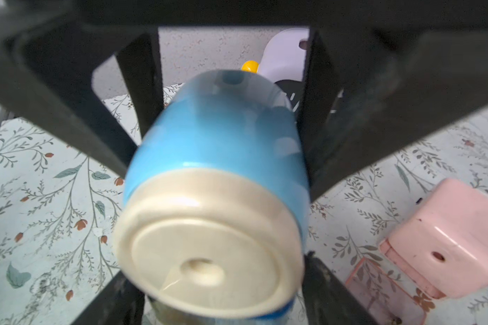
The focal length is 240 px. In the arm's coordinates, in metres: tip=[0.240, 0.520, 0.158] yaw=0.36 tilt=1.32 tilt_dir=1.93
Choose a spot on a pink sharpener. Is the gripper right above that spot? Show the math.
Pink sharpener: at (450, 246)
Where the gripper would land: (226, 273)
Gap right in the picture: about 0.156 m
Gap up in the picture: about 0.041 m
Picture right, in the arm's axes = (cos(yaw), sin(yaw)) = (cos(0.36), sin(0.36)) = (0.936, 0.352)
Picture up, in the arm's axes = (-sin(yaw), cos(yaw)) = (-0.352, 0.936)
Move = gap right * picture right + gap up * picture up = 0.156 * (0.936, 0.352) + 0.041 * (-0.352, 0.936) = (0.132, 0.093) m
New position = tip + move = (0.240, 0.520) + (0.132, 0.093) = (0.372, 0.613) m
Distance to move = sqrt(0.132^2 + 0.093^2) = 0.161 m
Lined up (within 0.02 m)? 0.161 >= 0.02, so no
